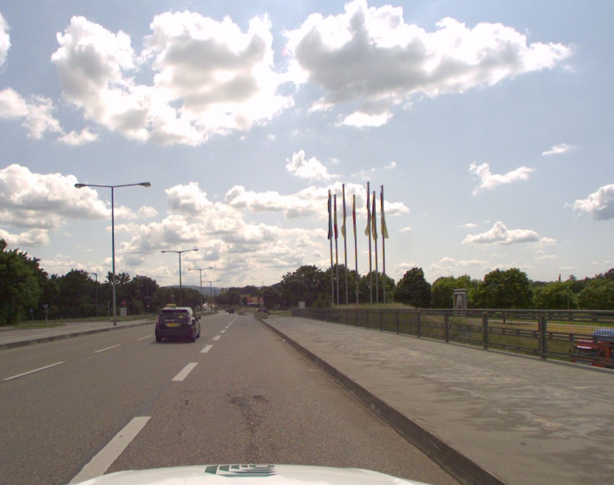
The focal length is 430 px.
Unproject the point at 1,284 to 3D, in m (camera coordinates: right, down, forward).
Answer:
(-30.91, 3.92, 38.63)

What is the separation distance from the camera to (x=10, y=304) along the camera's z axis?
44.4 metres

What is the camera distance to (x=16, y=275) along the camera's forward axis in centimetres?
3970

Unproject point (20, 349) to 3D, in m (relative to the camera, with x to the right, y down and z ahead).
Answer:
(-9.98, 3.59, 13.11)

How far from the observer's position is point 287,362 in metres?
11.1

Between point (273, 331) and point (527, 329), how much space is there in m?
16.1

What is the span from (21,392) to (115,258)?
2450 centimetres

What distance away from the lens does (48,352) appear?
1229cm

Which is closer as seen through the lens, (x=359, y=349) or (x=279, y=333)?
(x=359, y=349)

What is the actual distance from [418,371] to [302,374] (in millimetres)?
2369

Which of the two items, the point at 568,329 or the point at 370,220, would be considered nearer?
the point at 568,329

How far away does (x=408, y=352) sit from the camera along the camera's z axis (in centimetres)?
1100

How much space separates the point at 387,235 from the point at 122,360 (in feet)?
210

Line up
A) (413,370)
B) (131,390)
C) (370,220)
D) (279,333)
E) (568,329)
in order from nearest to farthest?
1. (131,390)
2. (413,370)
3. (568,329)
4. (279,333)
5. (370,220)

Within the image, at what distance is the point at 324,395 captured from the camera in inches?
275

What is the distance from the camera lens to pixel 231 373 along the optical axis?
30.0 ft

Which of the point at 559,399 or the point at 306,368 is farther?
the point at 306,368

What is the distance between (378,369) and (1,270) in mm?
44366

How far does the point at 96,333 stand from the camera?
21.9 metres

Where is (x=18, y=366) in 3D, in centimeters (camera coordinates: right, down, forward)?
(-723, 300, 937)

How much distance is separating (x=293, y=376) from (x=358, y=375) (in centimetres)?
174

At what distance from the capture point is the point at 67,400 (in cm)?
598

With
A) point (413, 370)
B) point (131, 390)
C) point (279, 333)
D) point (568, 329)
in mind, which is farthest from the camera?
point (279, 333)
